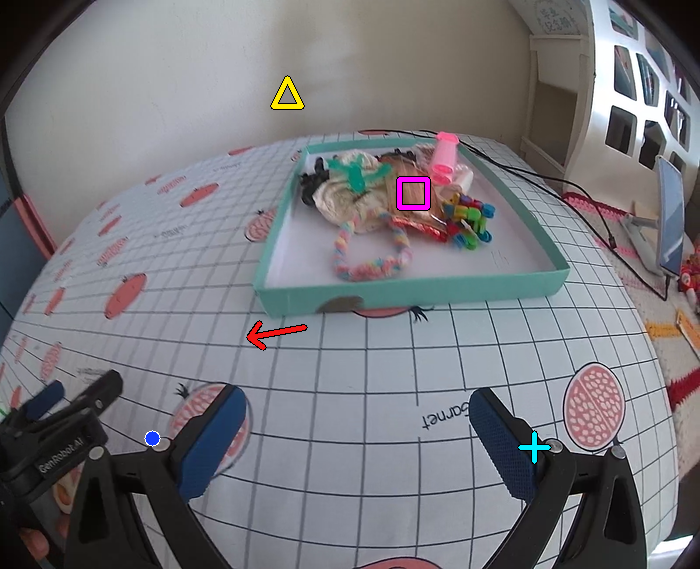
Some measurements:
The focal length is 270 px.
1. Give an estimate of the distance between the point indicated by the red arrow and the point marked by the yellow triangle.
roughly 56.5 centimeters
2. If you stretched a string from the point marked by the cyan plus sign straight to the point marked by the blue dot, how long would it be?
roughly 21.1 centimeters
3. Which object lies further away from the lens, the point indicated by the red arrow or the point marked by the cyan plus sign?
the point indicated by the red arrow
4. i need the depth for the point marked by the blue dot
roughly 13.0 centimeters
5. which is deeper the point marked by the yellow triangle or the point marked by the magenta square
the point marked by the yellow triangle
